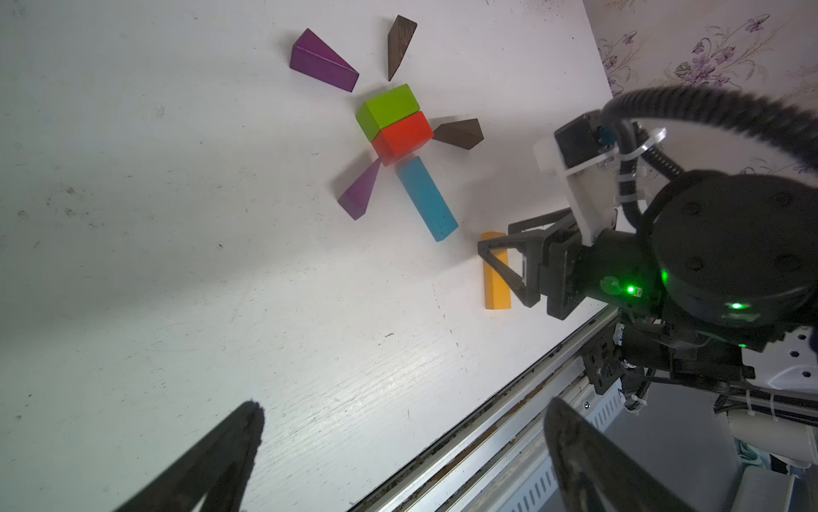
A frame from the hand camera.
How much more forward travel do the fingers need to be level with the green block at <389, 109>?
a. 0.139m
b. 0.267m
b.
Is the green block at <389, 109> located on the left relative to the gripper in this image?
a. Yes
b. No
a.
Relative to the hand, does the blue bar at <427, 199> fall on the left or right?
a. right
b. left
a.
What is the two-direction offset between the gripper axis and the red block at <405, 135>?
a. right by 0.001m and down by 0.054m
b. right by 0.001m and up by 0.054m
b.
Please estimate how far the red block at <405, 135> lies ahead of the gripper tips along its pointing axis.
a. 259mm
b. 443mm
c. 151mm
a.
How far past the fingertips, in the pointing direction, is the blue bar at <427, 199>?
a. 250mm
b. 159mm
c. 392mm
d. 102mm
a.
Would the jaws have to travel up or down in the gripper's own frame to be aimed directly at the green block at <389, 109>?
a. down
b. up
b.
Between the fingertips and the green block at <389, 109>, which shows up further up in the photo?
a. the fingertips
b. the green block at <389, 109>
b.
